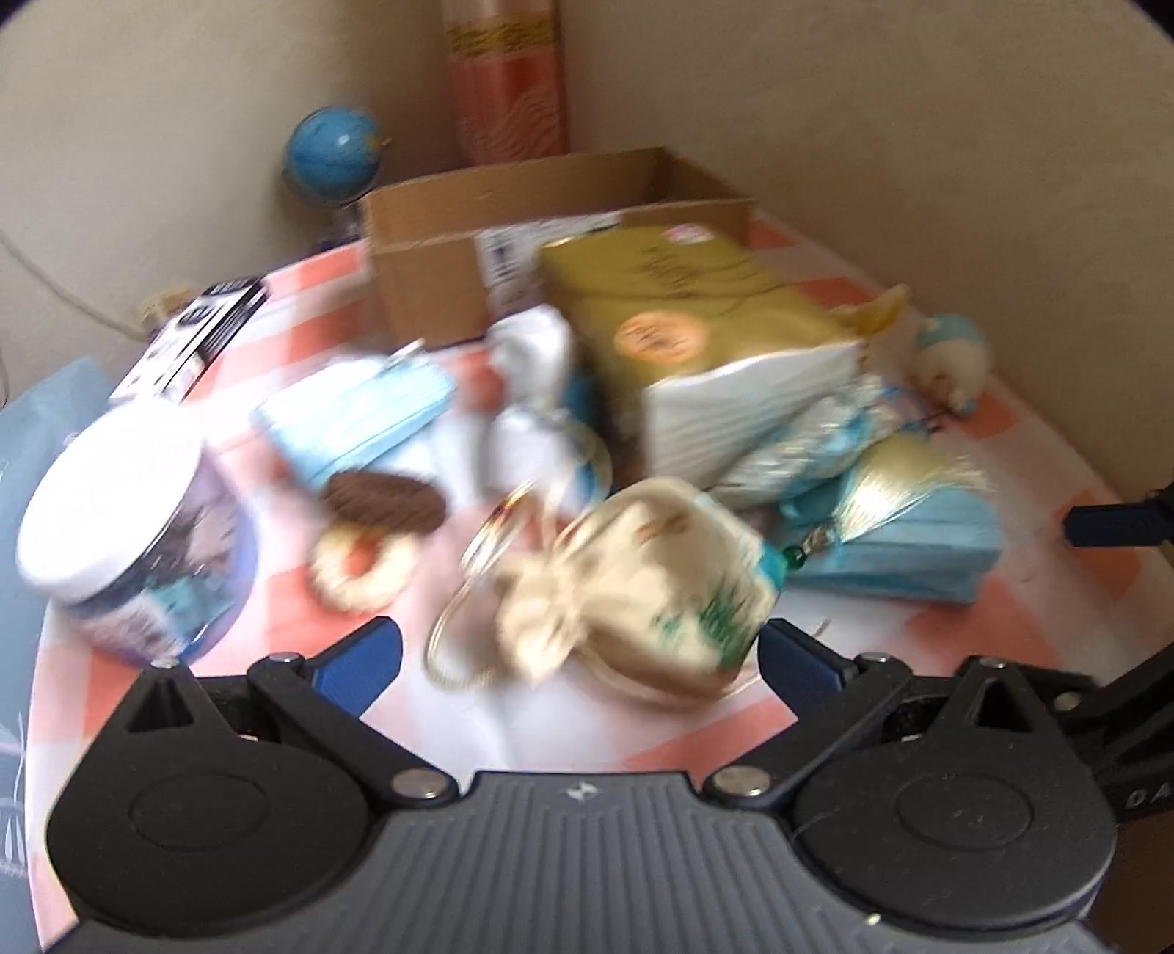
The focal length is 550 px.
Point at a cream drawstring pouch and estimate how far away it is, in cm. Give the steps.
Pixel: (662, 588)
Endpoints: (629, 678), (646, 480)
Size in the image = sqrt((646 - 629)^2 + (678 - 480)^2) = 199 px
Physical size: about 5.7 cm
Depth = focal length * physical size / size in the image = 550 * 5.7 / 199 = 15.8 cm
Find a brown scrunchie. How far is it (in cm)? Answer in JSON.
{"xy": [389, 501], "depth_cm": 18.7}
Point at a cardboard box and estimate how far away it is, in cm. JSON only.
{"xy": [454, 240], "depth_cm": 24.8}
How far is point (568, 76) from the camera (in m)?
0.689
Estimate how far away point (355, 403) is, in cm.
21.7
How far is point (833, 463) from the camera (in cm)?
16.6
